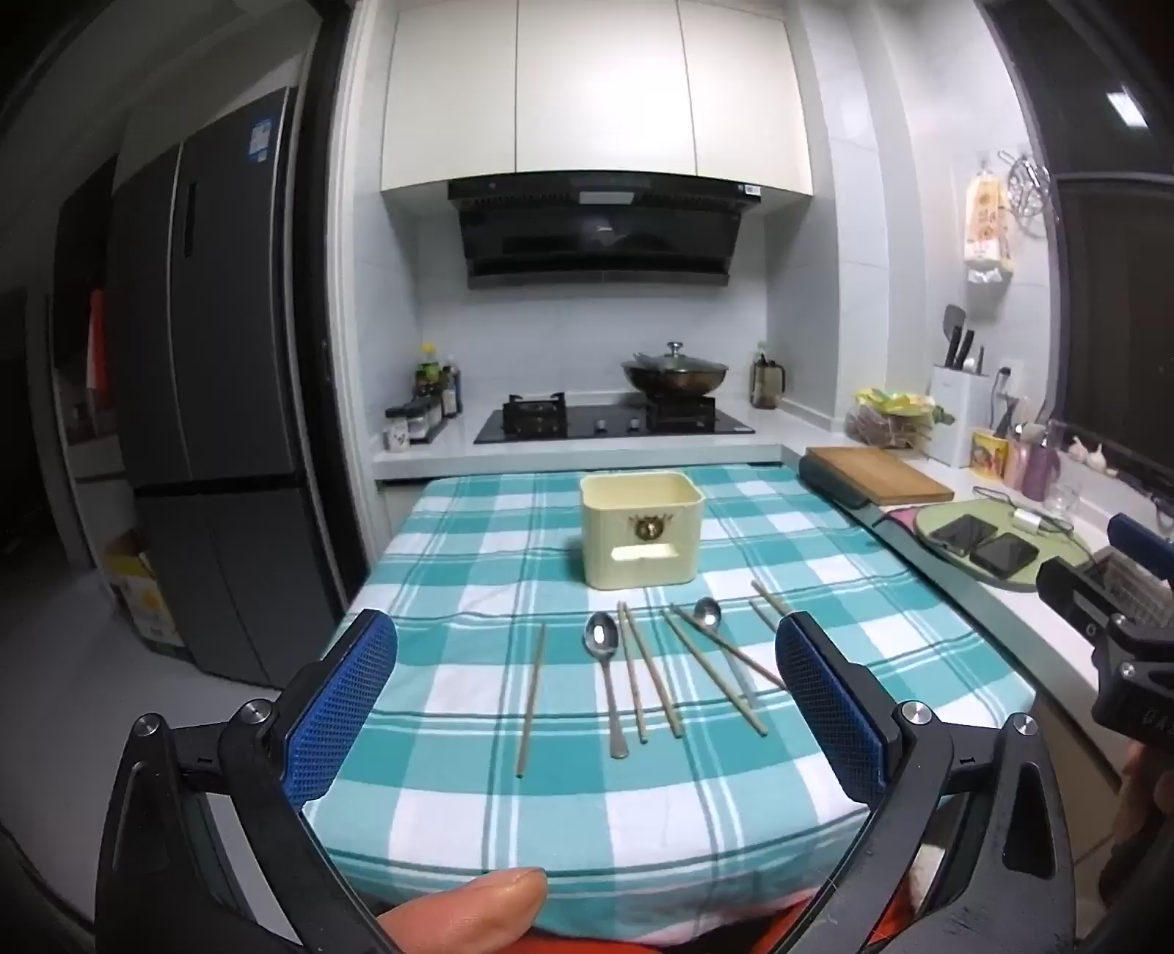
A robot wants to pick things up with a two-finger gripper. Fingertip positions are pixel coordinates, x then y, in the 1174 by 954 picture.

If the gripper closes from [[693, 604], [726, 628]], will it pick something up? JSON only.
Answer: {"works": true}

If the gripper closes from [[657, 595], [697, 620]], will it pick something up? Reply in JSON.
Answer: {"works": false, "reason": "finger_hits_object"}

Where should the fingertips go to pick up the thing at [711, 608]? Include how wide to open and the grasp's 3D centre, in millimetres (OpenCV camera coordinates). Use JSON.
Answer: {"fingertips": [[686, 606], [728, 629]], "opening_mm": 68, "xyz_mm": [155, 164, 535]}

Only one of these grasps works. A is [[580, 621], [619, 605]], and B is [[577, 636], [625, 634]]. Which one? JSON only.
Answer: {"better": "B", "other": "misses"}

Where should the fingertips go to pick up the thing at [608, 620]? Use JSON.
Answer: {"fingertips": [[577, 640], [627, 637]]}

